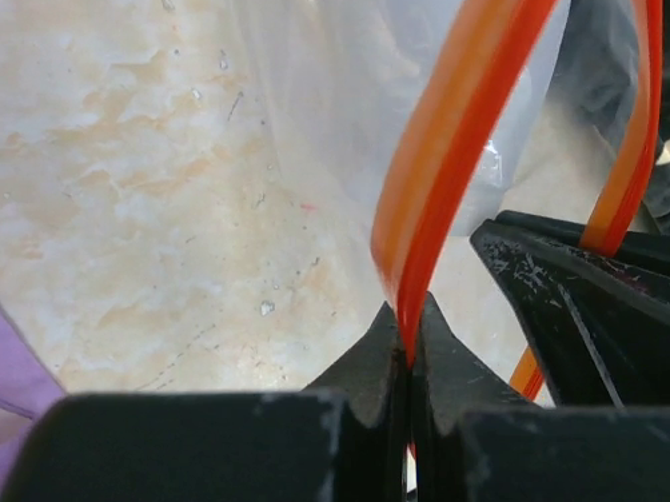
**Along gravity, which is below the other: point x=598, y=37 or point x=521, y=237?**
point x=598, y=37

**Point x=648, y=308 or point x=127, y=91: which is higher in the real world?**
point x=648, y=308

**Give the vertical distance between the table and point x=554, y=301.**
~20.3 centimeters

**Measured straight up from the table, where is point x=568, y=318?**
~20.7 centimeters

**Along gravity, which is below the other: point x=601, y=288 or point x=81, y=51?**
point x=81, y=51

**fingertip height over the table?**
~18.4 centimeters

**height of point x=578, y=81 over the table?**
~5.8 centimeters

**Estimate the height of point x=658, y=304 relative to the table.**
~23.7 centimeters

